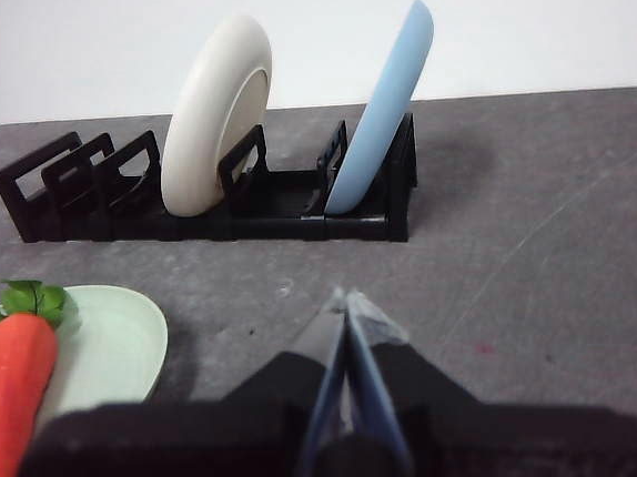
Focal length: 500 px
Operator: What's the distance from my viewpoint to the plate at 376,128?
Robot: 36.5 cm.
Operator: Please, the length of the plate at 376,128?
Robot: 17.5 cm.
